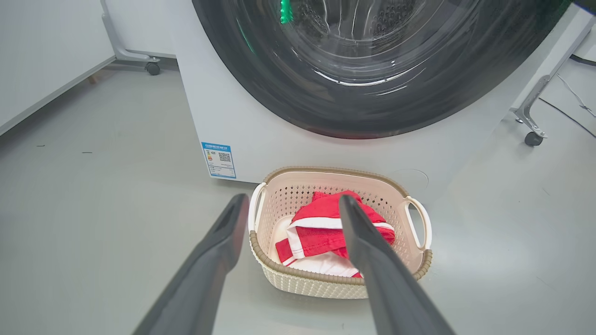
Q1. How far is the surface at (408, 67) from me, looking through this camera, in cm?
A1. 35.4 cm.

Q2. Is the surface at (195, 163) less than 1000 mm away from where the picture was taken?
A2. Yes.

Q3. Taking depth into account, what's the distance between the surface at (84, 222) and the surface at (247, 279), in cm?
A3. 38.8 cm.

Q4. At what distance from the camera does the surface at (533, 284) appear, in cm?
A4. 45.2 cm.

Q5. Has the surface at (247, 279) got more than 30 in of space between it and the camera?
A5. No.

